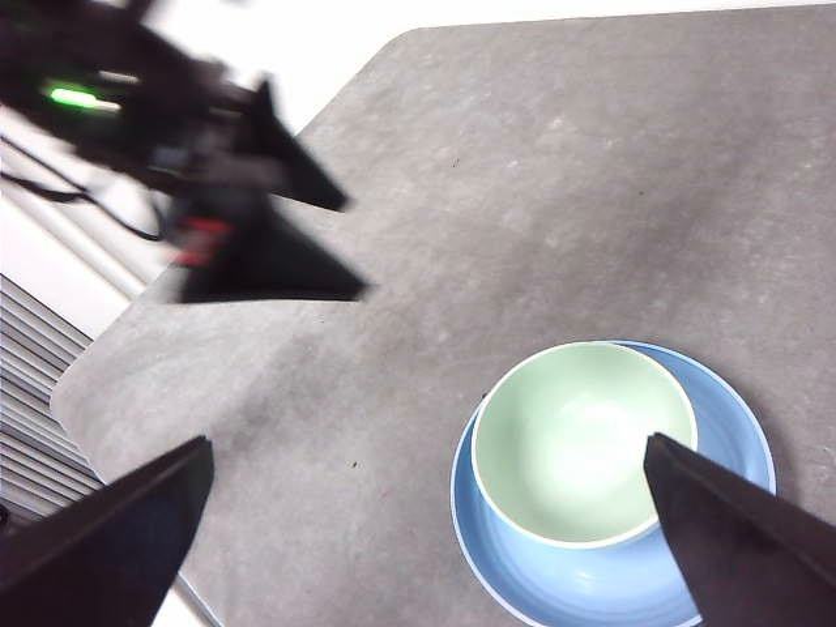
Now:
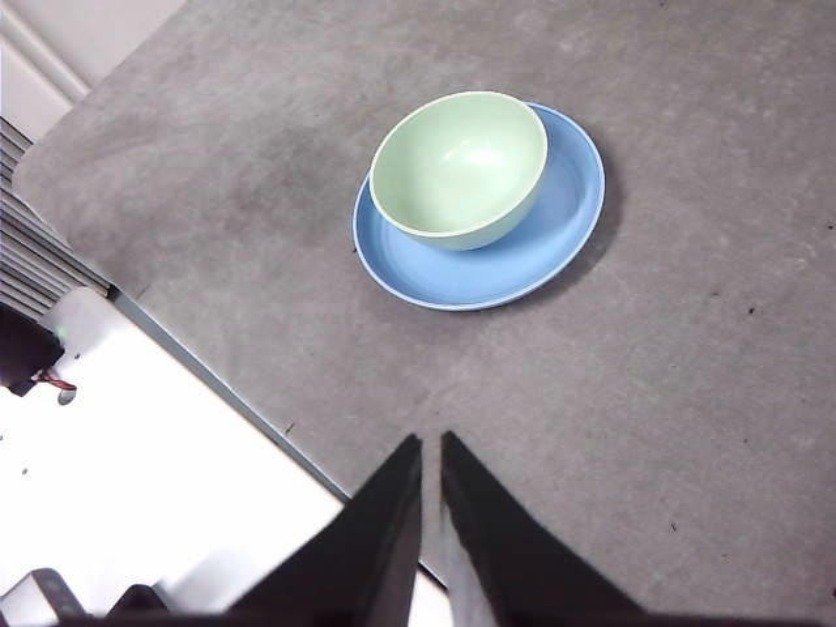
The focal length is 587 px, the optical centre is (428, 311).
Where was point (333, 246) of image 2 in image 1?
[334, 461]
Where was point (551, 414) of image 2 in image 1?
out of view
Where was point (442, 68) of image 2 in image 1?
[438, 269]
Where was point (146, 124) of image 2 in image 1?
[172, 339]
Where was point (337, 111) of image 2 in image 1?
[342, 317]
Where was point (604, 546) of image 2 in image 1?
out of view
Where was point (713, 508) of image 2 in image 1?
out of view
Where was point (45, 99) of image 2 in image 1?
[105, 299]
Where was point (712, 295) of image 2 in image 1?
hidden
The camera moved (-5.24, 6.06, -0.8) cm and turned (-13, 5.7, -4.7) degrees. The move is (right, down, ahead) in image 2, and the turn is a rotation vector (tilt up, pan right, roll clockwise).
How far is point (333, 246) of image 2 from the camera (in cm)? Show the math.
Match in image 1: (334, 461)
Lens distortion: small
Corrected for the turn = (334, 461) rotated by (13, -5.7, 4.7) degrees = (270, 316)
Disparity in y = 316 − 246 = 70 px
Pixels from centre = 316 − 311 = 5 px
Depth = (focal length × move down − pixels from centre × move ahead) / disparity = (587 × 6.06 − 5 × (-0.8)) / 70 = (3557.22 − (-4)) / 70 = 3561.22 / 70 = 50.9 cm
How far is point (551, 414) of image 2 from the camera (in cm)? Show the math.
Match in image 1: out of view, so can't triangulate
Depth ≈ 38.7 cm
